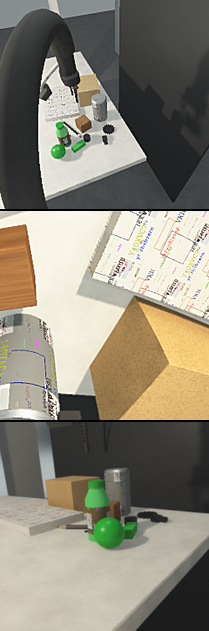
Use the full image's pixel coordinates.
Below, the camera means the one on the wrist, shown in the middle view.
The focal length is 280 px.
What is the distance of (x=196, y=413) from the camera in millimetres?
268

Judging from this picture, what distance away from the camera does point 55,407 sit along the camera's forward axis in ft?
0.661

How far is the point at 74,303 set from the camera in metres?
0.277

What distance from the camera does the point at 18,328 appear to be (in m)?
0.245

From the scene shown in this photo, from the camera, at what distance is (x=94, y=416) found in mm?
744

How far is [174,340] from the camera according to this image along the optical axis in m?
0.247

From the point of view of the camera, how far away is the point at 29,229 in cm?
22.3

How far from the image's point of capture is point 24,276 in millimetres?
192
